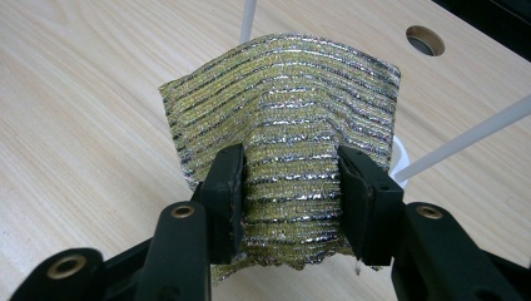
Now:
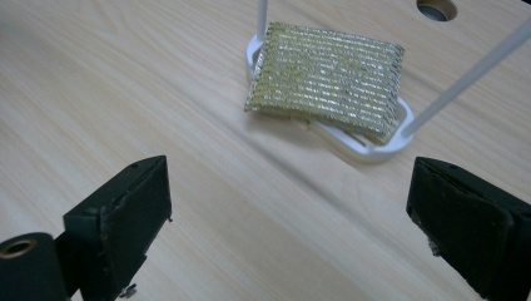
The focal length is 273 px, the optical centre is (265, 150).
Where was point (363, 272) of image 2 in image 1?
out of view
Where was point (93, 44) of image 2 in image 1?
[33, 33]
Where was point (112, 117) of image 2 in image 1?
[45, 127]
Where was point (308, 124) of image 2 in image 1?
hidden
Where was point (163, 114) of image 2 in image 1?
[114, 129]
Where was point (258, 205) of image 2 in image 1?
hidden
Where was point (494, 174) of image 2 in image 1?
[486, 226]
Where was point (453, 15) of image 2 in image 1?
[441, 51]
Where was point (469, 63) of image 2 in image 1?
[458, 102]
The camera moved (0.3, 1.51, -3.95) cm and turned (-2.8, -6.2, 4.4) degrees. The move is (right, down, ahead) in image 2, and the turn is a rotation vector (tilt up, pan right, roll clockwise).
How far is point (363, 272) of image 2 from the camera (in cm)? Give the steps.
Match in image 1: out of view, so can't triangulate
Estimated depth ≈ 20.6 cm
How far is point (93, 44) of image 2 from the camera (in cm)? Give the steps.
Match in image 1: (33, 33)
Lens distortion: small
With the camera's turn undone = (33, 33) rotated by (2.8, 6.2, -4.4) degrees = (68, 43)
Disparity in x = 68 - 93 = -25 px
Pixels from centre = 68 - 265 = -197 px
Depth = (focal length * move right - pixels from centre * move ahead) / disparity = (273 * 0.3 - (-197) * (-3.95)) / (-25) = (81.9 - 778.15) / (-25) = -696.25 / (-25) = 27.9 cm
